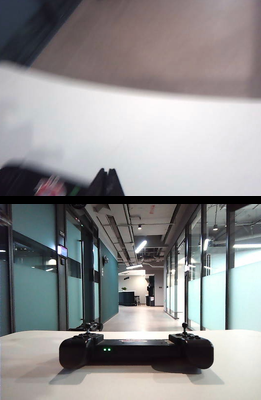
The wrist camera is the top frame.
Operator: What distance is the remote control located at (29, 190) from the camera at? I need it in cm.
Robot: 33.8 centimeters
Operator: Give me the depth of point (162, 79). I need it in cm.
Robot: 139.3 centimeters
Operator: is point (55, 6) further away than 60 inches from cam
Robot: yes
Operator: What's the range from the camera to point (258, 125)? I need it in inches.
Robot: 14.5 inches
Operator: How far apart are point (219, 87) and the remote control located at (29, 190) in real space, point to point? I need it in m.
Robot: 1.165 meters
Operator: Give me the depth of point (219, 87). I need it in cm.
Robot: 127.8 centimeters
